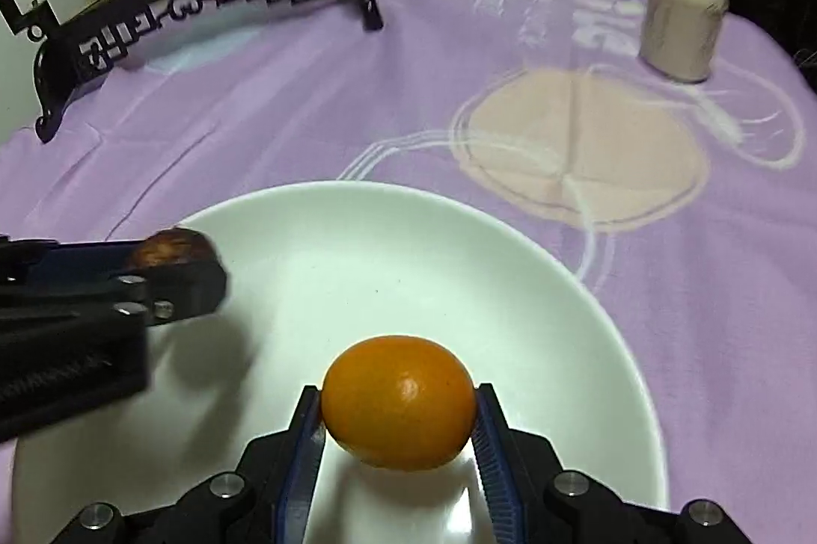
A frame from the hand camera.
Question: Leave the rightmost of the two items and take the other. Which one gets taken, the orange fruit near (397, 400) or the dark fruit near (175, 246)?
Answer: the dark fruit

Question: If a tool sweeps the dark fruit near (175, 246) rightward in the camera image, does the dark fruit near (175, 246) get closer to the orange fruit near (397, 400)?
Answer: yes

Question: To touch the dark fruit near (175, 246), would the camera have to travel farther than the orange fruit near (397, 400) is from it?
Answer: yes

